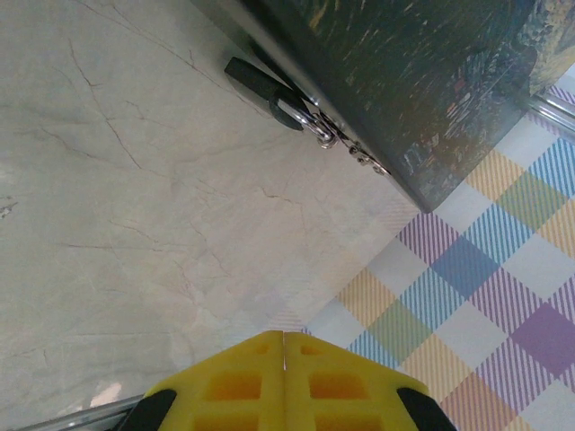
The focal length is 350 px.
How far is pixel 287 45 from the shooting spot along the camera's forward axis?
5.2 centimetres

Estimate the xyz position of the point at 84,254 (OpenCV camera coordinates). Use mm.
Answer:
(-97, 19, 172)

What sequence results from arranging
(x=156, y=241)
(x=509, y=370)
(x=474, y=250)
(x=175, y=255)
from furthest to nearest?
1. (x=474, y=250)
2. (x=509, y=370)
3. (x=175, y=255)
4. (x=156, y=241)

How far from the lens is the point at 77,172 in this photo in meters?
0.140

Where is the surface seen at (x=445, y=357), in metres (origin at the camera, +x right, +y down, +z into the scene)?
(0.297, 0.258, 0.639)

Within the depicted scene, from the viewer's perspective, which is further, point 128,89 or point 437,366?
point 437,366

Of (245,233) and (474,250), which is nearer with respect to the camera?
(245,233)

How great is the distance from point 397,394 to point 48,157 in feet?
0.445

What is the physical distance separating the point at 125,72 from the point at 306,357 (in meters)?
0.114

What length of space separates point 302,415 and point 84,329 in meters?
0.205

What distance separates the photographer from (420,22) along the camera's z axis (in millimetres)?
68

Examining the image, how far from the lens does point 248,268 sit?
311 millimetres

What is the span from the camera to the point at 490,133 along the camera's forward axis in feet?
0.584

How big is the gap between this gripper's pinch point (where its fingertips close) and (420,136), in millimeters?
78

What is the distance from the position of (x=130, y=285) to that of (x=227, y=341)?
23.0 centimetres

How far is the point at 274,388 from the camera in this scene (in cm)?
6.3

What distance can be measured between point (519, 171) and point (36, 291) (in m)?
0.784

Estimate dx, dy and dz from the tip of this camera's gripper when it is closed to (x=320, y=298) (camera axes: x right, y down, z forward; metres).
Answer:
(0.062, 0.101, 0.492)

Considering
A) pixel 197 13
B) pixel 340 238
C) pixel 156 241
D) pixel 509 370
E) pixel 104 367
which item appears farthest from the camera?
pixel 509 370

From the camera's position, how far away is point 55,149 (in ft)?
0.418

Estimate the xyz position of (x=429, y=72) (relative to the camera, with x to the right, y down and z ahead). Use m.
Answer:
(0.036, -0.035, 0.085)

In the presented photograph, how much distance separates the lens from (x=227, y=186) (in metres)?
0.212

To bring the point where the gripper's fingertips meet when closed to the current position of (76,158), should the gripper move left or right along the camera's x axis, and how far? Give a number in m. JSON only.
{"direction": "left", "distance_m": 0.080}

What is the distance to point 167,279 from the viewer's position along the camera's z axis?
9.36 inches

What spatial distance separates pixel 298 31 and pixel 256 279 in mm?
307

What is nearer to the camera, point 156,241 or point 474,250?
point 156,241

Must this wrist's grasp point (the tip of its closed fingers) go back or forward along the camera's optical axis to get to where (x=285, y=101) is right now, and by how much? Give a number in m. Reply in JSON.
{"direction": "forward", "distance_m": 0.037}
